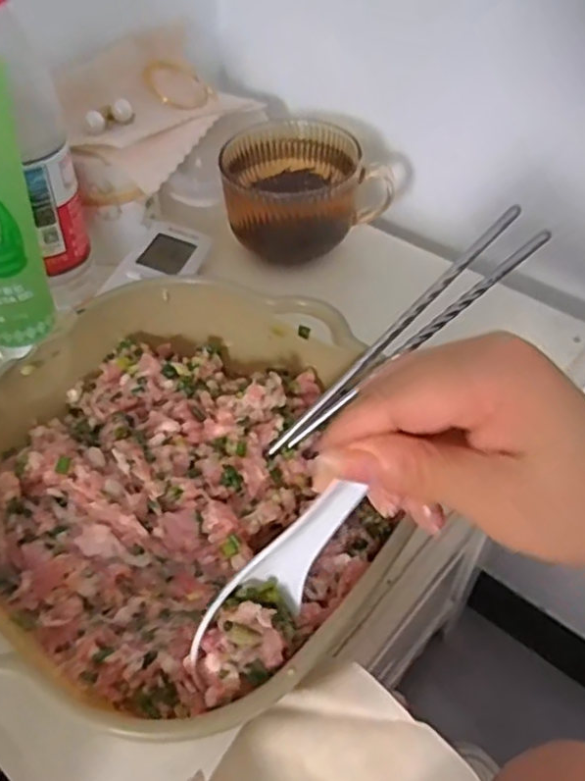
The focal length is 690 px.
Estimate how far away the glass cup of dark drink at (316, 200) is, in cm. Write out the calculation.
Edges: (222, 192), (396, 192)
Actual span ~ 13.4 cm
Span in the image = 396 - 222 = 174 px
Depth = focal length * actual span / span in the image = 690 * 13.4 / 174 = 53.1 cm
